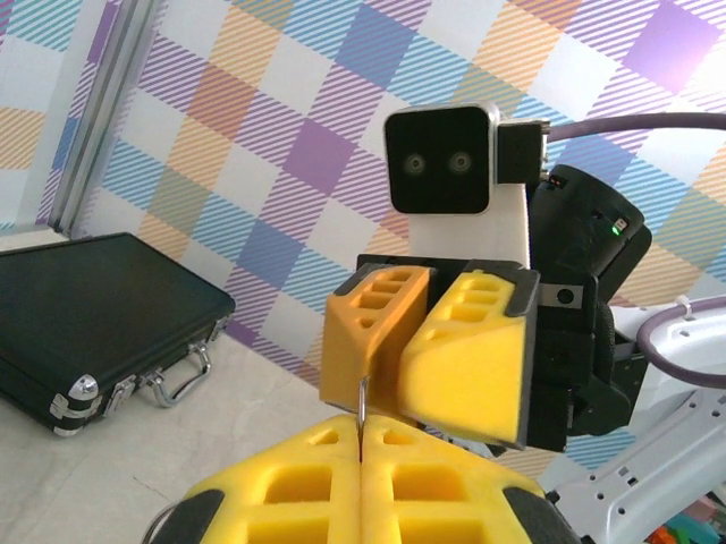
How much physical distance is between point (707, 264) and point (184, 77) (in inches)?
32.81

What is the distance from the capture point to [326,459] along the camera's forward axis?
0.237 ft

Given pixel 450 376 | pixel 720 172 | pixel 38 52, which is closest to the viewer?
pixel 450 376

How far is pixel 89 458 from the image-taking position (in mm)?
388

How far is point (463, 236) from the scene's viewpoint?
181mm

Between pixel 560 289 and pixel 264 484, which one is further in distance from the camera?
pixel 560 289

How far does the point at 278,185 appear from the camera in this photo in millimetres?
706

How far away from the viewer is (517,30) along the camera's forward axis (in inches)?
23.98

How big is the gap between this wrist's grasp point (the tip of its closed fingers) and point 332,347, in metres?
0.037

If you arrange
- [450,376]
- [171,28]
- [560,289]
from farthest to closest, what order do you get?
[171,28]
[560,289]
[450,376]

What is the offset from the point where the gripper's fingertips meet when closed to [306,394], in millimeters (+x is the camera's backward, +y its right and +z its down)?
(-553, -73, 141)

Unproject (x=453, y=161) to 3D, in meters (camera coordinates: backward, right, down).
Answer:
(-0.171, 0.037, -0.043)

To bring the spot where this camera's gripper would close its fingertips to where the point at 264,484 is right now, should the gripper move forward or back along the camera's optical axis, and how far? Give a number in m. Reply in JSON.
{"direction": "back", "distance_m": 0.024}

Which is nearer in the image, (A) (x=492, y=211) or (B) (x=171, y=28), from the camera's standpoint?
(A) (x=492, y=211)

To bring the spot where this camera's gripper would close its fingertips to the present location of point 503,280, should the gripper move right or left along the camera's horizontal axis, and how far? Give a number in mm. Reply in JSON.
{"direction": "right", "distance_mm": 46}

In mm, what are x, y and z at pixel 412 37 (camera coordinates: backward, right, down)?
(-632, 80, -336)

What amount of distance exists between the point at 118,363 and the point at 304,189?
38.5 cm

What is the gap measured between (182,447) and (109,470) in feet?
0.244

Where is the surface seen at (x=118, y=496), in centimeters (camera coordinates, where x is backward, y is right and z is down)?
(-37.1, -20.1, 18.8)

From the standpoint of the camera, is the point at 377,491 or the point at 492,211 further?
the point at 492,211

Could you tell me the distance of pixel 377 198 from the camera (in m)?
0.689

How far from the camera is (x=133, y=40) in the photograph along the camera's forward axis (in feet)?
2.181

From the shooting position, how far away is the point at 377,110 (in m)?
0.661

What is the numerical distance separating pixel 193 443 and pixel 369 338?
42.1 cm

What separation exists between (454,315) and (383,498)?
0.226ft

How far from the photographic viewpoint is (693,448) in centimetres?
37.0

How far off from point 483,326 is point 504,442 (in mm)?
29
